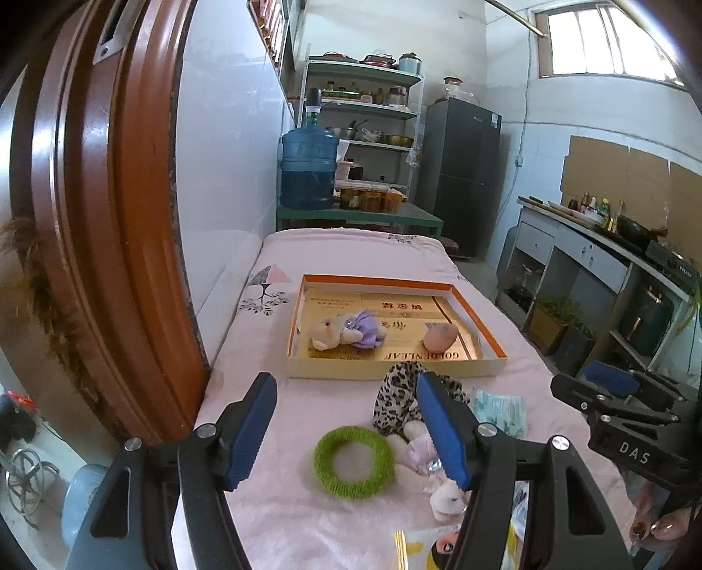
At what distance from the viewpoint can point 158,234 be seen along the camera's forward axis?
19.4cm

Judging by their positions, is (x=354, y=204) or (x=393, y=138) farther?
(x=393, y=138)

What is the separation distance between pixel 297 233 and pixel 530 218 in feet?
4.517

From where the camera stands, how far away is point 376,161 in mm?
2238

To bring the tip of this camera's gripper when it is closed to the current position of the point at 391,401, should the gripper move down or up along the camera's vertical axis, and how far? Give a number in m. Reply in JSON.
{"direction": "down", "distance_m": 0.060}

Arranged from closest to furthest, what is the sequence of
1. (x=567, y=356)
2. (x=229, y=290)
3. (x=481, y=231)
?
(x=229, y=290) → (x=567, y=356) → (x=481, y=231)

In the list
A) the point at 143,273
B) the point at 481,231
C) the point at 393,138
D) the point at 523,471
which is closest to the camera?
the point at 523,471

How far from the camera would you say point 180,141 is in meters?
0.197

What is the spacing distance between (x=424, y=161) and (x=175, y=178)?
2425 millimetres

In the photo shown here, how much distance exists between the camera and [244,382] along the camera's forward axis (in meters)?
0.303

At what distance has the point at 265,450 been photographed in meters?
0.230

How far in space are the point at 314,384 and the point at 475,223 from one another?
2474mm

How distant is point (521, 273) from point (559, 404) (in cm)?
151.1

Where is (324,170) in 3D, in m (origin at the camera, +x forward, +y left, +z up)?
(1.139, 0.113, 0.631)

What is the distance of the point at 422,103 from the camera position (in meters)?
1.913

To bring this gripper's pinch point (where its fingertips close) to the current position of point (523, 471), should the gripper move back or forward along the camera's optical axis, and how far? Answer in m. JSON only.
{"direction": "back", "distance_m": 0.073}

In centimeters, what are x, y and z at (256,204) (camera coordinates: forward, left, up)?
(65.4, 24.5, 27.3)

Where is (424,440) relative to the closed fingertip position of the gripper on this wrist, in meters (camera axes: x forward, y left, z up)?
(0.091, -0.071, -0.089)

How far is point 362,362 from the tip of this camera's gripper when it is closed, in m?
0.183

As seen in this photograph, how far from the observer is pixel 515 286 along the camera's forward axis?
156.9 cm

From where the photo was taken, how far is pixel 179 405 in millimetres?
249

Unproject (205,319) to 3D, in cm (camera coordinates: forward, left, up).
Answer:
(32.8, 19.2, -1.7)

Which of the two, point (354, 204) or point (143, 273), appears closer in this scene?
point (143, 273)

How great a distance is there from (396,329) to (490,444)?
1.160 ft

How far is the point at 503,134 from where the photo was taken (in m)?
1.881

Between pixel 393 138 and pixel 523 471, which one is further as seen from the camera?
pixel 393 138

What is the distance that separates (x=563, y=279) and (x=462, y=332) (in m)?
1.372
